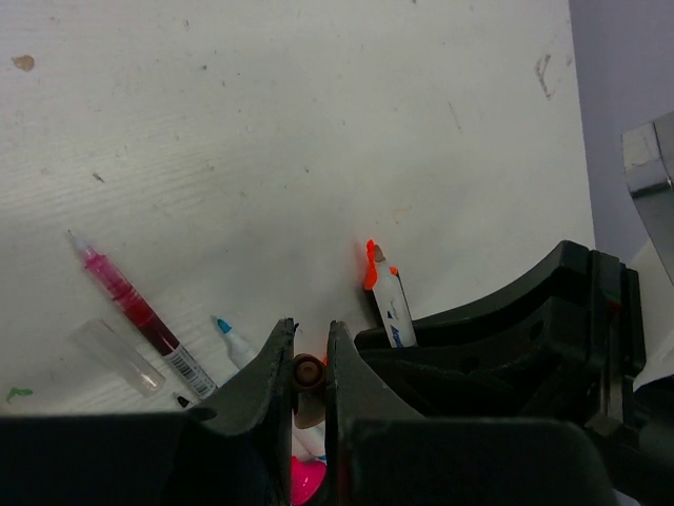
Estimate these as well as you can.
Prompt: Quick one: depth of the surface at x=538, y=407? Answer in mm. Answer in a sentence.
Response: I'd say 141 millimeters.

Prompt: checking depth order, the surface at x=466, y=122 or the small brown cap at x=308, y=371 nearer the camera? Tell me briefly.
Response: the small brown cap at x=308, y=371

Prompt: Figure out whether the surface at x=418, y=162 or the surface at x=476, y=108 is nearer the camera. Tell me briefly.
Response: Closer: the surface at x=418, y=162

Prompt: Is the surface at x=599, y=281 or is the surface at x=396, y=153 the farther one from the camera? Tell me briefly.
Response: the surface at x=396, y=153

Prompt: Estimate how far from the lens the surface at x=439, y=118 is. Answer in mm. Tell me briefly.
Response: About 314 millimeters.

